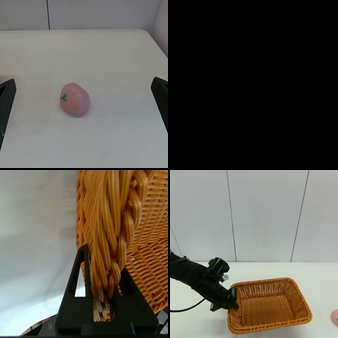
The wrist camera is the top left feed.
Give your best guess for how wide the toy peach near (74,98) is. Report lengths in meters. 0.056m
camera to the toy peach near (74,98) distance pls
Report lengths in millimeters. 308mm
